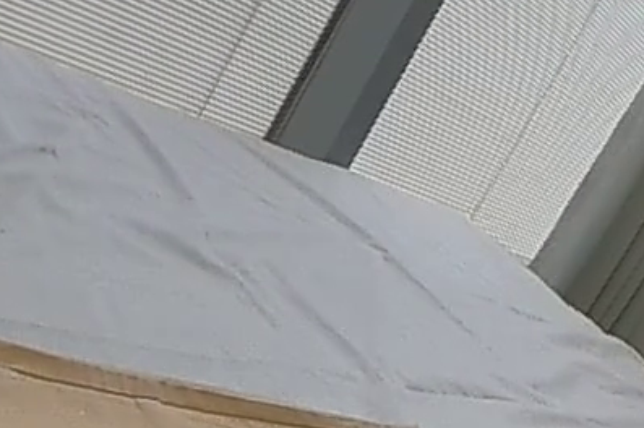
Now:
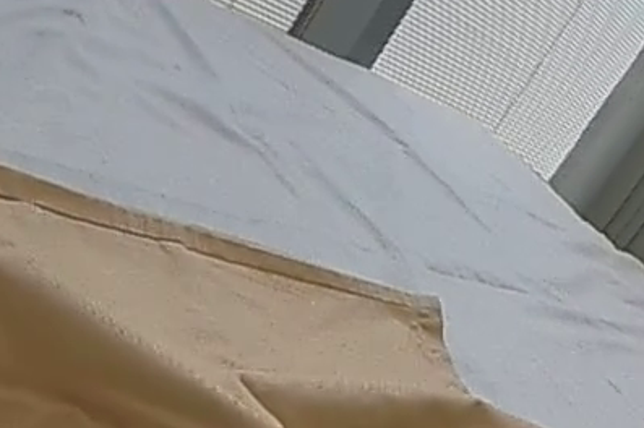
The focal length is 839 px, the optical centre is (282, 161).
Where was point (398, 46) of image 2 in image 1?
[380, 131]
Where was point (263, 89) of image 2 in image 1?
[241, 209]
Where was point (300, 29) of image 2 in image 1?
[280, 127]
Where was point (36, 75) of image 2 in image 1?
[2, 211]
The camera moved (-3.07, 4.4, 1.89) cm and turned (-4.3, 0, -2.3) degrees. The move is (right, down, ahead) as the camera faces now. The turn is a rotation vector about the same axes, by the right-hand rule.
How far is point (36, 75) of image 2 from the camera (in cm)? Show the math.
In image 1: (2, 211)
Lens distortion: too large to triangulate
Estimated depth ≈ 56.8 cm
